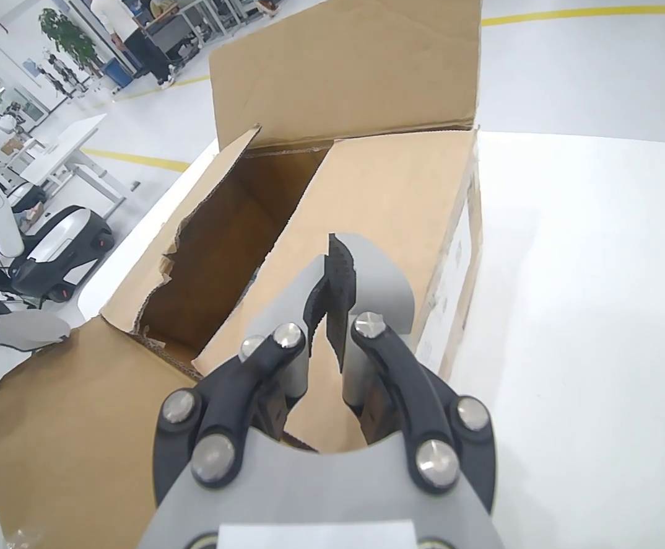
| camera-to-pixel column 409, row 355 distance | 8.0 centimeters |
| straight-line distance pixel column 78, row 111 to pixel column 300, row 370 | 644.1 centimeters |
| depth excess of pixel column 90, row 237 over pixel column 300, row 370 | 182.6 centimeters |
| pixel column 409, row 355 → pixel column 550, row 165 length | 38.9 centimeters |
